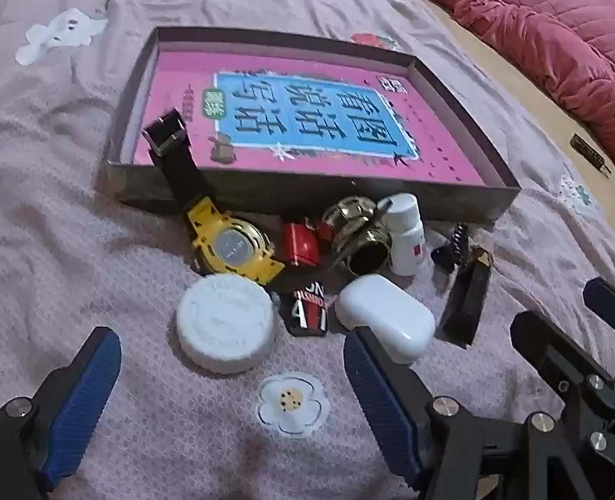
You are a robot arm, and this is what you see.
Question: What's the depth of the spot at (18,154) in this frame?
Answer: 201 millimetres

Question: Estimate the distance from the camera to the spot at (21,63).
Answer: 256 millimetres

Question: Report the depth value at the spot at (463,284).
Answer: 240 millimetres

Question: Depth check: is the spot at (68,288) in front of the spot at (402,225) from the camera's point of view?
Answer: Yep

